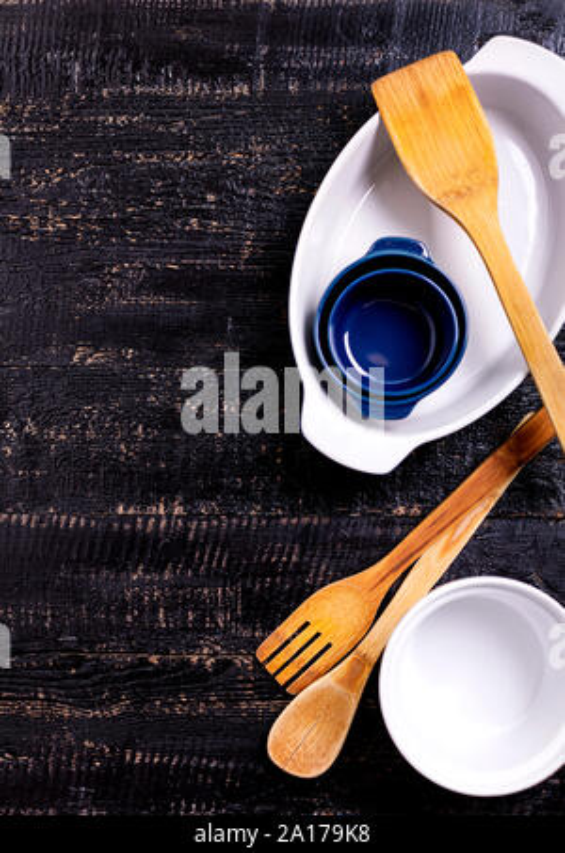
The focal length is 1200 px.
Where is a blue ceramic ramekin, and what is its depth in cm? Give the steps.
Pixel: (390, 328)
Opposite edges: (381, 415), (403, 238)
Size in pixels = √((403 - 381)² + (415 - 238)²) = 178 px
Actual size ≈ 12.0 cm
Depth = focal length · actual size / size in pixels = 1200 · 12.0 / 178 = 80.9 cm
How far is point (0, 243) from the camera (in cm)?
84.8
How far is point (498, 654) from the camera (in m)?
0.811
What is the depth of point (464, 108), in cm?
76.7
